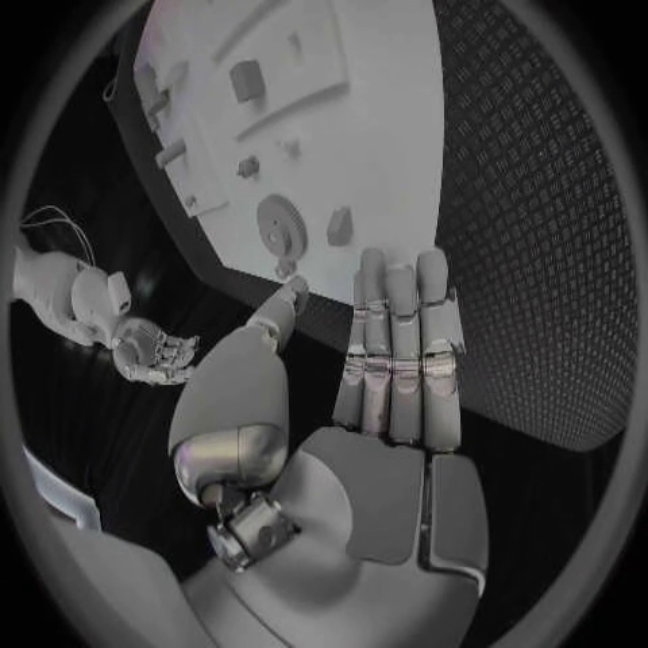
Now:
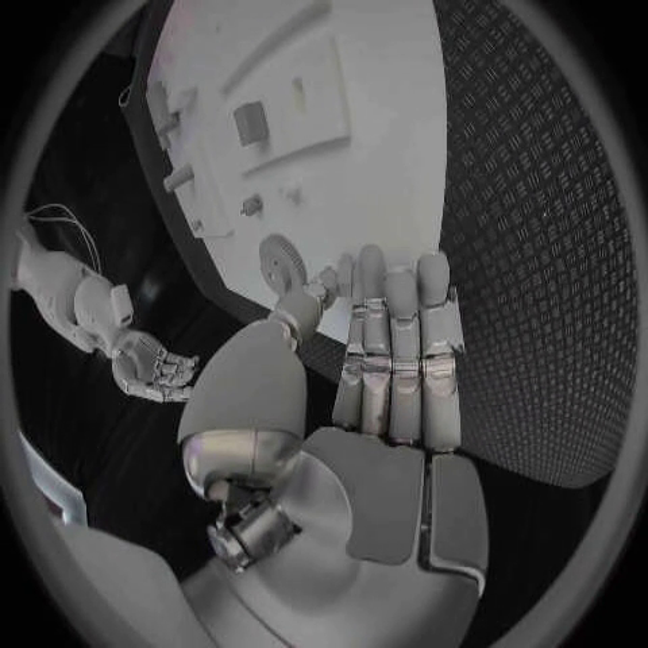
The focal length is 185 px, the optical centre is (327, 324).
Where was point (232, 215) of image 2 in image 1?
[227, 182]
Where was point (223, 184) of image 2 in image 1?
[217, 151]
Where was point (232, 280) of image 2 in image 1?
[228, 255]
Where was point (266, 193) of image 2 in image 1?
[263, 152]
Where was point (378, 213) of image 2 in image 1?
[379, 158]
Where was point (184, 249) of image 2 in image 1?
[177, 233]
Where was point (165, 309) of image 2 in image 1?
[162, 299]
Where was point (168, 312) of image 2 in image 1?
[165, 301]
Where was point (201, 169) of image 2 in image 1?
[194, 140]
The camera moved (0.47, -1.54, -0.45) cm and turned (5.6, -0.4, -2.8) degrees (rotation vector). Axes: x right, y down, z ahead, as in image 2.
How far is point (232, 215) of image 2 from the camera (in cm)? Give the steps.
In image 1: (227, 182)
Lens distortion: too large to triangulate
Estimated depth ≈ 18.9 cm
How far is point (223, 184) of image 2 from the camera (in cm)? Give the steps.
In image 1: (217, 151)
Lens distortion: too large to triangulate
Estimated depth ≈ 16.3 cm
